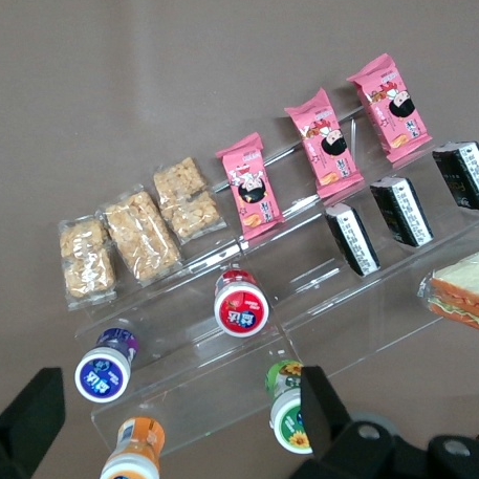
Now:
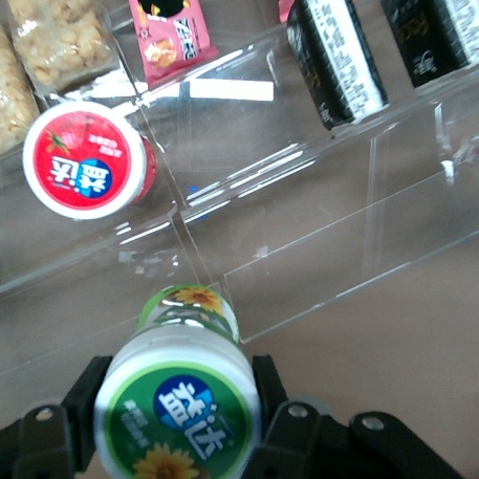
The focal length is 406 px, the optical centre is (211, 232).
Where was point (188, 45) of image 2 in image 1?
[267, 215]
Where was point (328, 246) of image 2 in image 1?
[349, 311]
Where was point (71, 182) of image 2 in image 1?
[237, 321]
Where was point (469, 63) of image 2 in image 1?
[418, 245]
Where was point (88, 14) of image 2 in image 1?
[204, 193]
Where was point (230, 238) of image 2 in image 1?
[288, 310]
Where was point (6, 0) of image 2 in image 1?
[152, 180]
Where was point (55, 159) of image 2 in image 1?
[229, 312]
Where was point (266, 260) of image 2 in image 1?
[311, 322]
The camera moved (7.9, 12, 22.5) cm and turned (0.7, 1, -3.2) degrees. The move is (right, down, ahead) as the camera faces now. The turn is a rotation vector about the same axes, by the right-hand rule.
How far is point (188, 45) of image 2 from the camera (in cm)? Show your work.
In image 1: (267, 215)
Lens distortion: small
Corrected for the turn = (267, 215) rotated by (-0.7, -1, 3.2) degrees = (260, 223)
Parallax in y = 223 - 45 = 178 px
Pixels from centre = 223 - 232 = -9 px
Depth = (focal length × move down - pixels from centre × move ahead) / parallax = (406 × 12 - (-9) × 22.5) / 178 = (4872 - (-202.5)) / 178 = 5074.5 / 178 = 28.5 cm
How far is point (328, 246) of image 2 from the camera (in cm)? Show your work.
In image 1: (349, 311)
Lens distortion: small
Corrected for the turn = (349, 311) rotated by (-0.7, -1, 3.2) degrees = (337, 323)
Parallax in y = 323 - 246 = 77 px
Pixels from centre = 323 - 232 = 91 px
Depth = (focal length × move down - pixels from centre × move ahead) / parallax = (406 × 12 - 91 × 22.5) / 77 = (4872 - 2047.5) / 77 = 2824.5 / 77 = 36.7 cm
